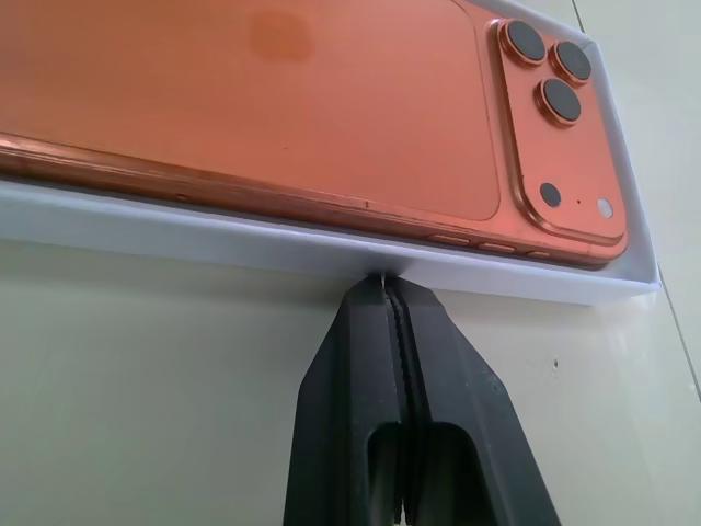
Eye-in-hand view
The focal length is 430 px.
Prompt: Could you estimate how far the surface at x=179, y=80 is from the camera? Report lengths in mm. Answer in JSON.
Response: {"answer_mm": 80}

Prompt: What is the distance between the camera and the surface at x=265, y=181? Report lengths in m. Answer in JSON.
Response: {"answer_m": 0.079}

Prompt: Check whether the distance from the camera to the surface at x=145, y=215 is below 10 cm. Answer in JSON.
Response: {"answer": true}

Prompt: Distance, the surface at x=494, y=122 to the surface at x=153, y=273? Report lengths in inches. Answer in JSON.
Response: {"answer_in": 3.7}

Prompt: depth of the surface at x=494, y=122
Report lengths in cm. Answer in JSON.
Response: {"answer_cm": 11.7}

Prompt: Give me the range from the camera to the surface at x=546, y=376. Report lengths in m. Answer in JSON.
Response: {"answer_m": 0.123}

